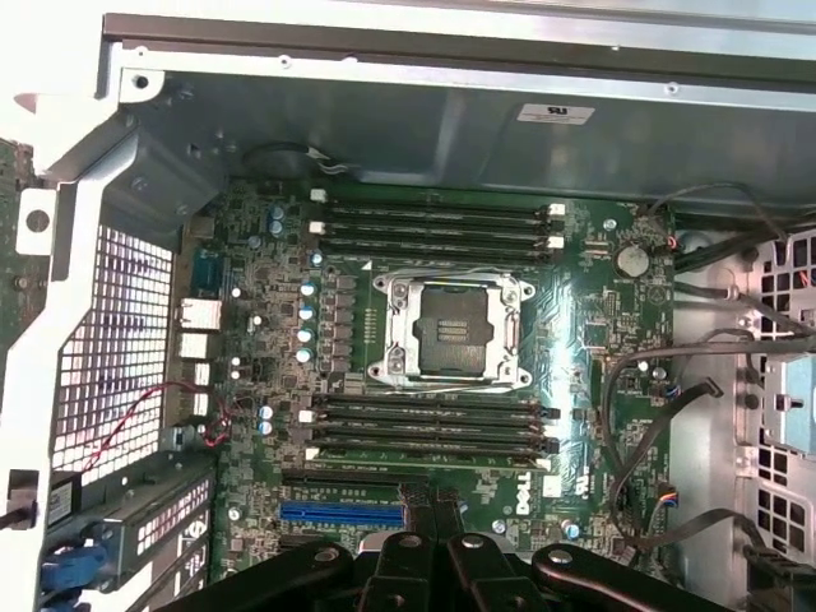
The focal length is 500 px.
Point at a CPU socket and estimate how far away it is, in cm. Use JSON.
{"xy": [451, 324], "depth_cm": 32.1}
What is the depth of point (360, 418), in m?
0.317
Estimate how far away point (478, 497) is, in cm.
31.7
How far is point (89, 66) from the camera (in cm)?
17.4
